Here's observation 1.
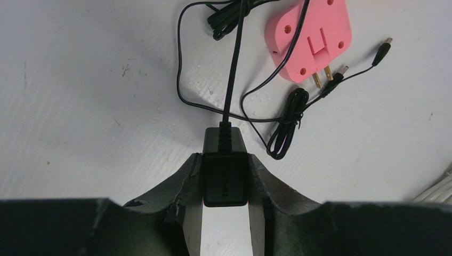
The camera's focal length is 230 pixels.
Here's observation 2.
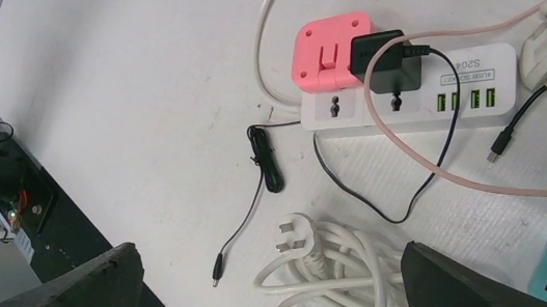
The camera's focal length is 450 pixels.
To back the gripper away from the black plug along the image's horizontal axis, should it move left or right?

left

